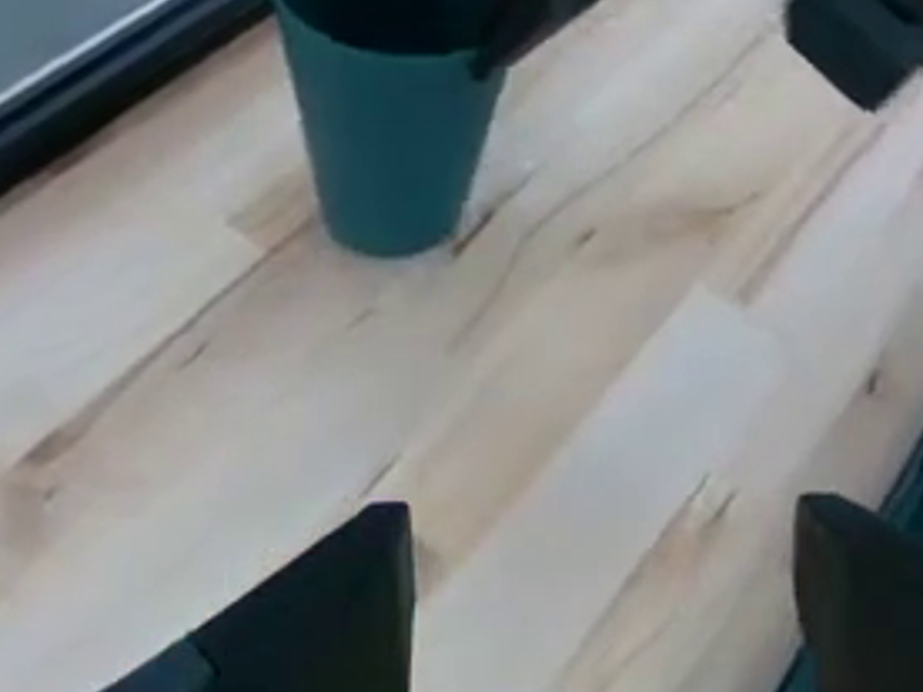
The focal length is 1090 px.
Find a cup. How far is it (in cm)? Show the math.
Pixel: (396, 68)
Endpoints: (290, 76), (477, 67)
Span in the image = √((477 − 290)² + (76 − 67)²) = 187 px
Physical span ≈ 6.0 cm
Depth = focal length × physical span / span in the image = 1090 × 6.0 / 187 = 35.0 cm
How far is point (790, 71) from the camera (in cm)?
49.2
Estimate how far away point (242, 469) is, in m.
0.350
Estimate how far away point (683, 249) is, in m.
0.423
